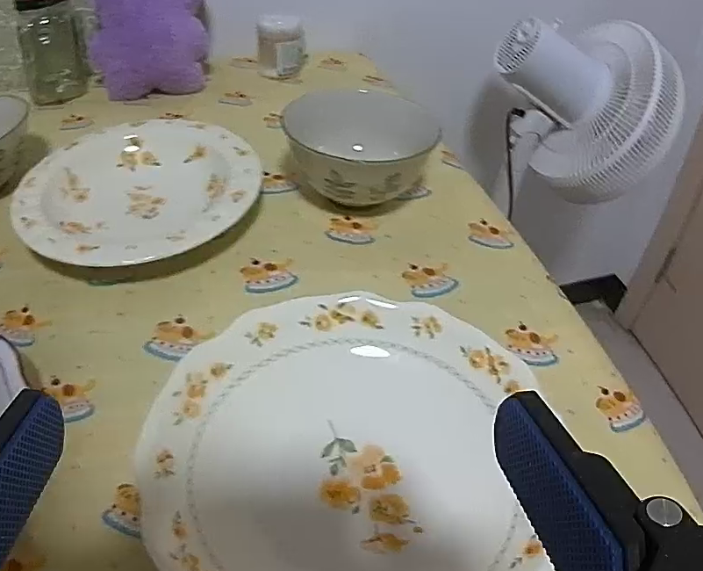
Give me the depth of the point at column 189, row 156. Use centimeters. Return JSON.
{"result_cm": 45.1}

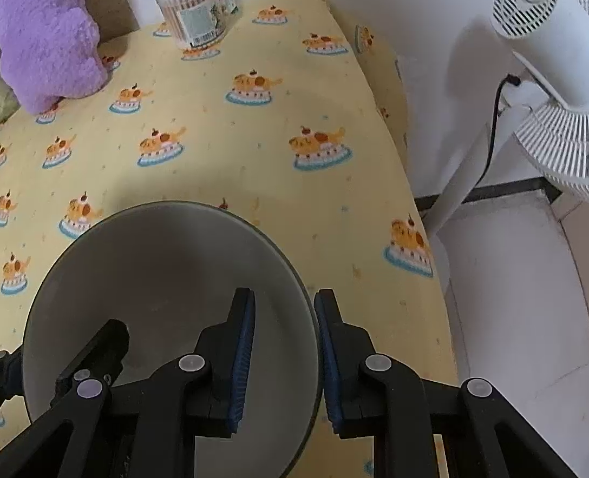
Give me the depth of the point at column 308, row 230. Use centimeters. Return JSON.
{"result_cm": 19.0}

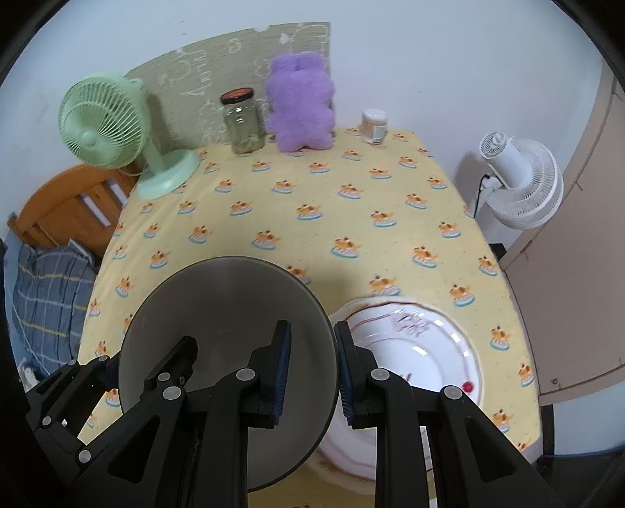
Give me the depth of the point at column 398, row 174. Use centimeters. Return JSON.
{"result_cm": 41.0}

